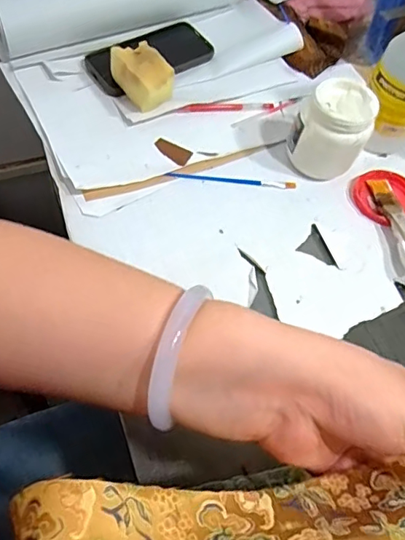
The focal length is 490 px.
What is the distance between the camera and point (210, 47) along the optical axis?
2.099 feet

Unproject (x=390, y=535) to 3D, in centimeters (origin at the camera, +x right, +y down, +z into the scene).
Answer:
(8.4, 11.9, 25.1)

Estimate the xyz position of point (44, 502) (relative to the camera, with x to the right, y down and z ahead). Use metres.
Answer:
(-0.077, 0.110, 0.245)

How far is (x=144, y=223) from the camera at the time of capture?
511 millimetres

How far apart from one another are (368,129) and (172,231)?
0.745 feet

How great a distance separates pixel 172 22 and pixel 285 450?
0.59 m

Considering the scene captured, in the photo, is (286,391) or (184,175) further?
(184,175)

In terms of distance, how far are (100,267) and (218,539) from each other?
156 mm

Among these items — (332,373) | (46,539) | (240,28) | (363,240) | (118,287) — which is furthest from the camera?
(240,28)

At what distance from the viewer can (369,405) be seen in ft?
0.86

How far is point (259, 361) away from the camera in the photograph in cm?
27.1

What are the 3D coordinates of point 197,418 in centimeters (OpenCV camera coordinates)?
(-0.4, 8.0, 28.2)

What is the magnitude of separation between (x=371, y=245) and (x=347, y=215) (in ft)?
0.14

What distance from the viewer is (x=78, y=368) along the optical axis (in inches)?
11.21

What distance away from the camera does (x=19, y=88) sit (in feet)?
1.92

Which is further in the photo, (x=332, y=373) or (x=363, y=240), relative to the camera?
(x=363, y=240)

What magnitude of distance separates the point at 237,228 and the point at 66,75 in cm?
29.7

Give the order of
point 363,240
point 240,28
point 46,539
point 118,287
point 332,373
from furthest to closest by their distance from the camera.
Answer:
point 240,28
point 363,240
point 118,287
point 332,373
point 46,539

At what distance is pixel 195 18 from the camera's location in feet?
2.19

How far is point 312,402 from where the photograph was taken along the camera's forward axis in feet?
0.88

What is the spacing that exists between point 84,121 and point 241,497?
0.44m

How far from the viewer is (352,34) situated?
0.69 m
